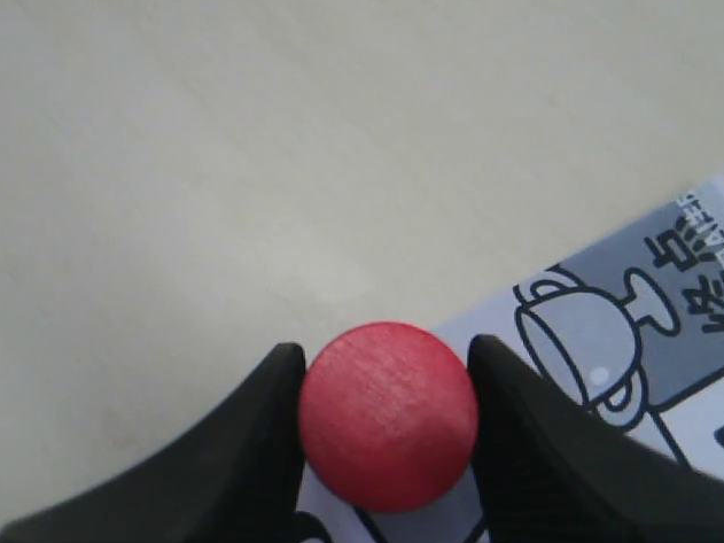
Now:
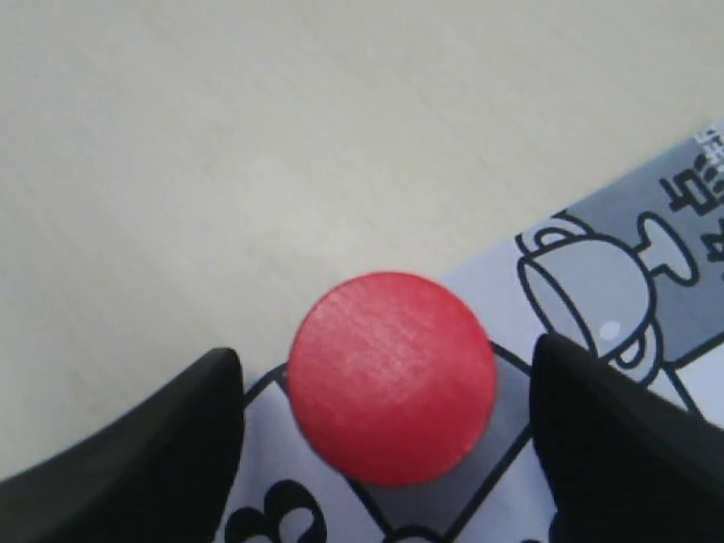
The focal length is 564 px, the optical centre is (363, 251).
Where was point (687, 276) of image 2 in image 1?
[670, 326]
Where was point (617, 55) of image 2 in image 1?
[605, 124]
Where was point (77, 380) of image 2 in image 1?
[109, 414]
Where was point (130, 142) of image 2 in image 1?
[162, 194]
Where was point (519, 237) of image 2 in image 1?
[516, 287]
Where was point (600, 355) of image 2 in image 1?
[590, 399]
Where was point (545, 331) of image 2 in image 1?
[540, 375]
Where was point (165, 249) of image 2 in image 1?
[193, 293]
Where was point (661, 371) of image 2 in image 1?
[646, 414]
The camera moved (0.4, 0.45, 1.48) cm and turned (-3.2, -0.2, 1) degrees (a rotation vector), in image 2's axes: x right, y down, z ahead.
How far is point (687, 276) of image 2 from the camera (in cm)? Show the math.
Same point in image 1: (670, 326)
Lens distortion: small
With the camera's turn undone = (670, 326) rotated by (3.2, 0.2, -1) degrees = (672, 289)
Parallax in x = 672 − 687 = -15 px
Pixels from centre = 672 − 363 = 309 px
Depth = (focal length × move right − pixels from centre × move ahead) ÷ parallax = (564 × 0.4 − 309 × 1.48) ÷ (-15) = (225.6 − 457.32) ÷ (-15) = -231.72 ÷ (-15) = 15.4 cm
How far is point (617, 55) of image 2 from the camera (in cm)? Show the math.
Same point in image 1: (605, 124)
Lens distortion: small
With the camera's turn undone = (605, 124) rotated by (3.2, 0.2, -1) degrees = (608, 86)
Parallax in y = 86 − 55 = 31 px
Pixels from centre = 86 − 251 = -165 px
Depth = (focal length × move down − pixels from centre × move ahead) ÷ parallax = (564 × 0.45 − (-165) × 1.48) ÷ 31 = (253.8 − (-244.2)) ÷ 31 = 498 ÷ 31 = 16.1 cm
